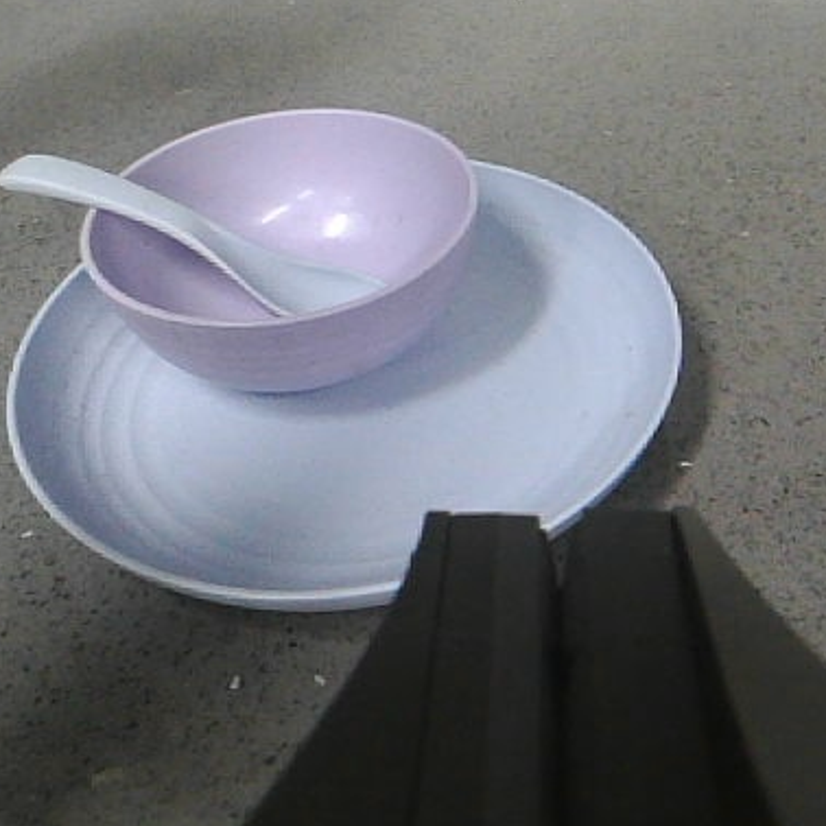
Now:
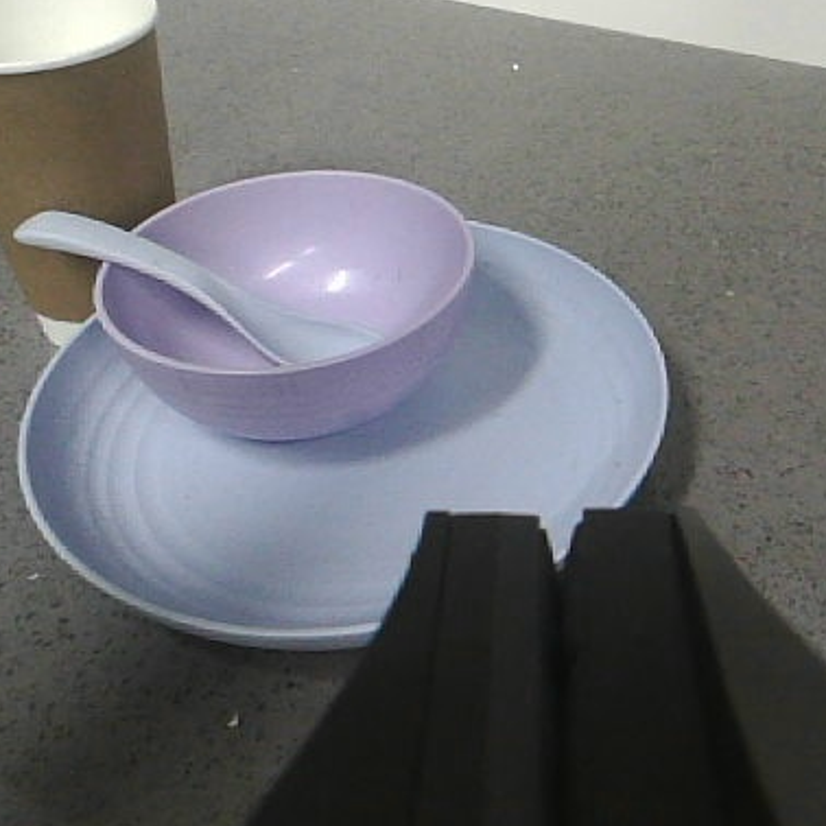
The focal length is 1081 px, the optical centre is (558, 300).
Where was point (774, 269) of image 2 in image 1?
[791, 208]
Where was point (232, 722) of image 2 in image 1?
[233, 684]
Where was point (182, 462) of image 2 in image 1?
[178, 415]
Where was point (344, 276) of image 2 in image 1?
[343, 220]
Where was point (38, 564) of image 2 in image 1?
[31, 522]
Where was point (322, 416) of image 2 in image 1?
[321, 368]
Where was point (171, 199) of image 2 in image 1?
[162, 140]
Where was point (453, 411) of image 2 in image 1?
[458, 360]
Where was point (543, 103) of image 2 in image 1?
[549, 35]
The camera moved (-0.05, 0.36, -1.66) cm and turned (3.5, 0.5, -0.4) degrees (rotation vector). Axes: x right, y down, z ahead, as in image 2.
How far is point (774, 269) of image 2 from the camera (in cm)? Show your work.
In image 1: (791, 208)
Lens distortion: small
Corrected for the turn = (791, 208) rotated by (-3.5, -0.5, 0.4) degrees = (781, 276)
Shift in x = 781 - 774 = 7 px, too small to triangulate
Estimated depth: about 49.6 cm
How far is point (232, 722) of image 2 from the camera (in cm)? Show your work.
In image 1: (233, 684)
Lens distortion: small
Corrected for the turn = (233, 684) rotated by (-3.5, -0.5, 0.4) degrees = (212, 759)
Shift in y = 759 - 722 = 37 px
Pixels from centre = 759 - 300 = 459 px
Depth = (focal length * move down - pixels from centre * move ahead) / shift = (1081 * 0.36 - 459 * (-1.66)) / 37 = (389.16 - (-761.94)) / 37 = 1151.1 / 37 = 31.1 cm
